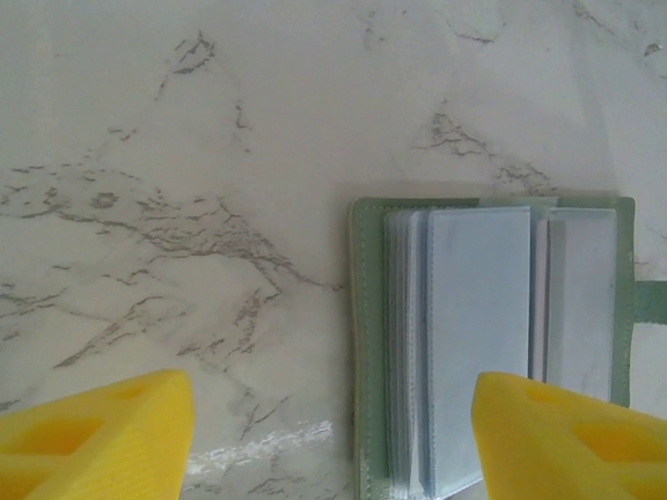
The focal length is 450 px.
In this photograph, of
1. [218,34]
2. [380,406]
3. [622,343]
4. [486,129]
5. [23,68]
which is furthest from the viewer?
[622,343]

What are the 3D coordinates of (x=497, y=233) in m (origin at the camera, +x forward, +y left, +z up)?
(0.154, -0.056, 0.006)

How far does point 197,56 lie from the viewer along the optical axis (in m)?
0.119

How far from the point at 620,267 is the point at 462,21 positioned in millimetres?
134

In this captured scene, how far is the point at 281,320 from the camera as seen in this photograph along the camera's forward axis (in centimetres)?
13.5

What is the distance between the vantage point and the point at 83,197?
10.8cm

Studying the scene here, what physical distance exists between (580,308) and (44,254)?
19.7cm

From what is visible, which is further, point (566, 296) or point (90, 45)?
point (566, 296)

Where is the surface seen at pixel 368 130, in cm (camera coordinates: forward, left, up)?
(14.6, -1.1, 3.9)

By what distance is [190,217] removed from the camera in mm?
120

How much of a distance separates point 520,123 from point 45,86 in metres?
0.161

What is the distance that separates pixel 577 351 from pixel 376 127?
0.432ft

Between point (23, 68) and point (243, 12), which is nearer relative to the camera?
point (23, 68)

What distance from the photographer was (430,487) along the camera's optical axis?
0.145 meters

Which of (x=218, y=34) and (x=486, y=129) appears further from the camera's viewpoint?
(x=486, y=129)

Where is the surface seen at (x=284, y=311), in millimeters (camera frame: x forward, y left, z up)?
(135, 15, -19)

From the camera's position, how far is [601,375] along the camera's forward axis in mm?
206

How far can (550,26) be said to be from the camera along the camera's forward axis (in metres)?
0.187

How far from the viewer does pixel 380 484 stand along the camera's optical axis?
0.145 metres

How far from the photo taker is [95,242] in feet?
0.359

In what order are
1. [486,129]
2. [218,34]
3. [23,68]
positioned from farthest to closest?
[486,129], [218,34], [23,68]

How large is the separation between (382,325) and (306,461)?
0.049 metres

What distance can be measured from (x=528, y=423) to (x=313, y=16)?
0.122 m
